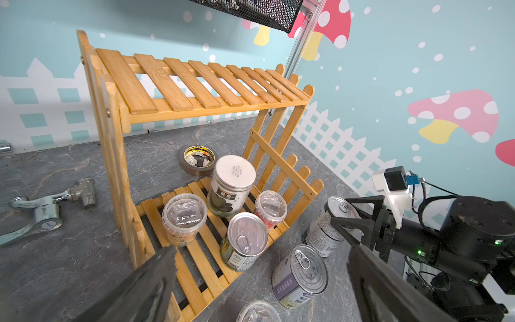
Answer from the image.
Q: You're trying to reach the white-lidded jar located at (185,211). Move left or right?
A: left
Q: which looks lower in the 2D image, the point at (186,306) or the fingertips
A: The point at (186,306)
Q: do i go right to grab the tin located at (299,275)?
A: Yes
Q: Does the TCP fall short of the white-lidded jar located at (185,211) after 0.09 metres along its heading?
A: Yes
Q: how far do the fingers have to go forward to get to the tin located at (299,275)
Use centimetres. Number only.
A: 12.0
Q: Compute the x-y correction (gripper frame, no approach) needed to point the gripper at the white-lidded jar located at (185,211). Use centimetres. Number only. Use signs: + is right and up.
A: (-12.5, -12.6)
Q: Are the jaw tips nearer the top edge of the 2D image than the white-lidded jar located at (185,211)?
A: No
